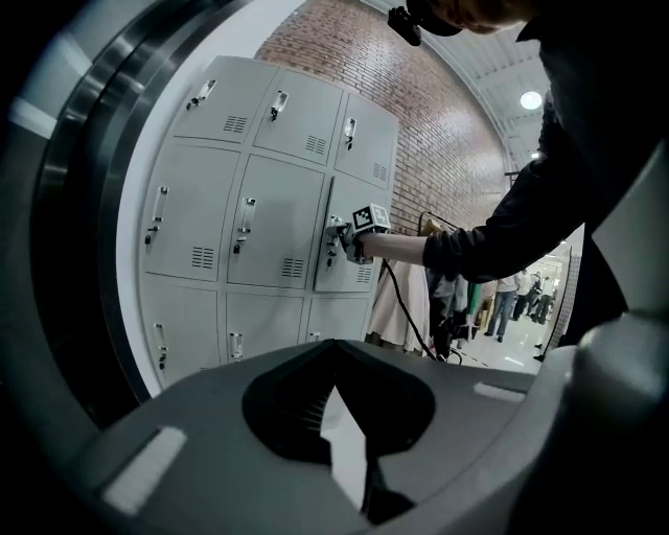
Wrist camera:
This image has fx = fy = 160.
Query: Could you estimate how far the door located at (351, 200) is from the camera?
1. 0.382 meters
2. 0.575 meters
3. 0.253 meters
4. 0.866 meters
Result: 2.
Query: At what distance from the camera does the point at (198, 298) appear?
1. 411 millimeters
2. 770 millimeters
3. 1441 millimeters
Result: 1.
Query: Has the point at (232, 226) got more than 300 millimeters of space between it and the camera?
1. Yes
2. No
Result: 1.
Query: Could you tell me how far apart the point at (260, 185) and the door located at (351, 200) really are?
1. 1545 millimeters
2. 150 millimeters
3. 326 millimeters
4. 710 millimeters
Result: 3.
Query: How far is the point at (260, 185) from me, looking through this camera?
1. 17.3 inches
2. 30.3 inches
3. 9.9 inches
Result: 1.
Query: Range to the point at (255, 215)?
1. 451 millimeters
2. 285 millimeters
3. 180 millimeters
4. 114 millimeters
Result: 1.
